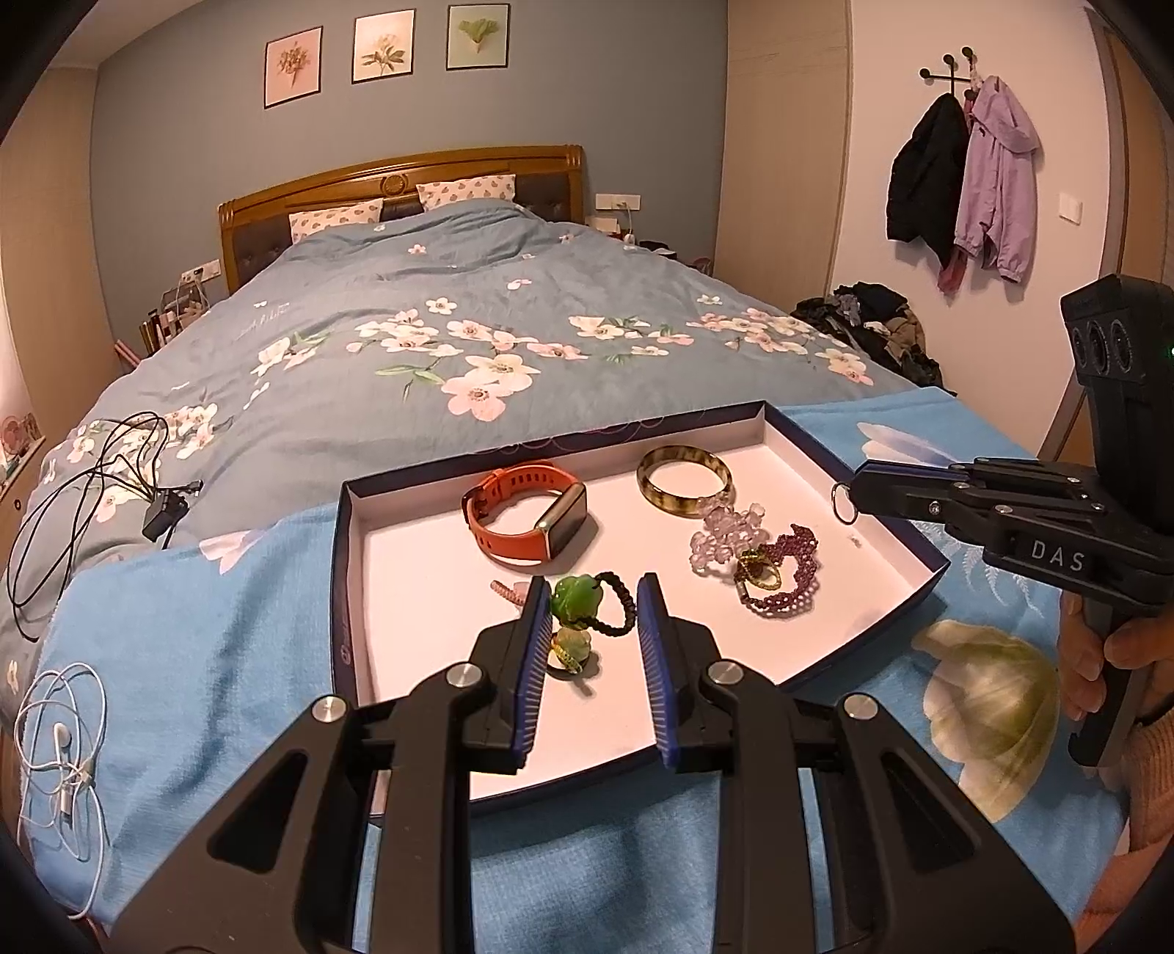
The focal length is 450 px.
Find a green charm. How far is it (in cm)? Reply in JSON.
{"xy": [577, 597], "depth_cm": 11.8}
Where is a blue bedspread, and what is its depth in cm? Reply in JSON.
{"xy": [238, 660], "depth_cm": 16.0}
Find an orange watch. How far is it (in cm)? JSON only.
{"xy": [540, 544], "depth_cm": 22.2}
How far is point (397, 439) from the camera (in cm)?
42.0
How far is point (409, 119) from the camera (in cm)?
147.0
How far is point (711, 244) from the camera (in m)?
2.393
